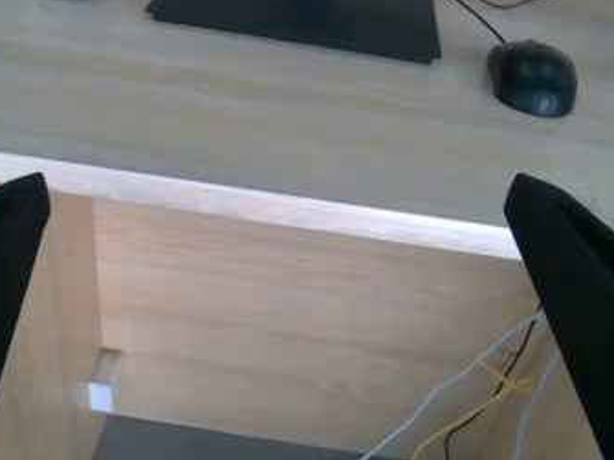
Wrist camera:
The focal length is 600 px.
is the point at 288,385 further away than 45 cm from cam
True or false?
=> true
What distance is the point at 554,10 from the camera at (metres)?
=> 0.556 m
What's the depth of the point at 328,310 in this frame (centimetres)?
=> 91.4 cm
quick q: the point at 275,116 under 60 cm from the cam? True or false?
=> true
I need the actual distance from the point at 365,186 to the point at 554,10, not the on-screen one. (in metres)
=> 0.380 m
